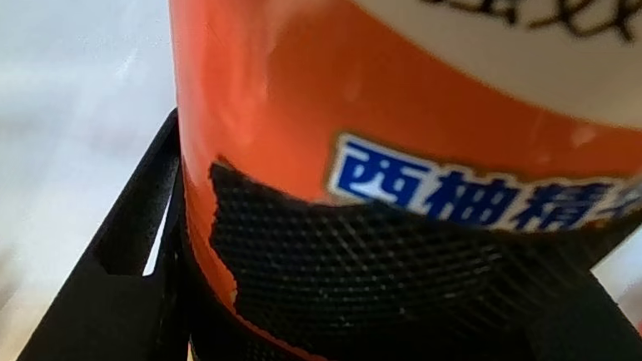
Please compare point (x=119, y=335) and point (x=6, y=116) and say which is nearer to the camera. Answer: point (x=119, y=335)
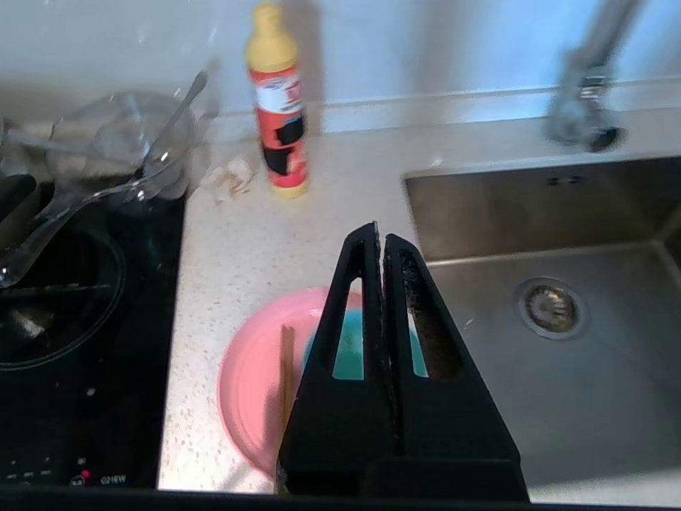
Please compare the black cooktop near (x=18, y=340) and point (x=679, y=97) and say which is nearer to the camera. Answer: the black cooktop near (x=18, y=340)
